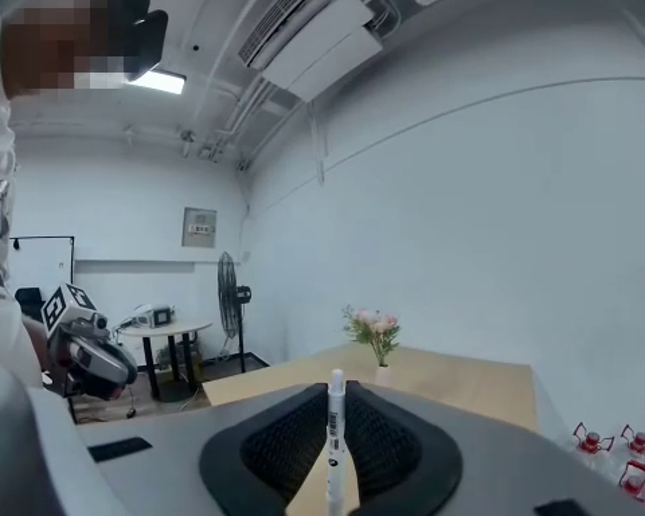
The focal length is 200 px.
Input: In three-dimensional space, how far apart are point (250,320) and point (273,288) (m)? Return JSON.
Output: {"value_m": 0.84}
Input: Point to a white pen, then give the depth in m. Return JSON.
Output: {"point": [336, 433], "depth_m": 0.09}
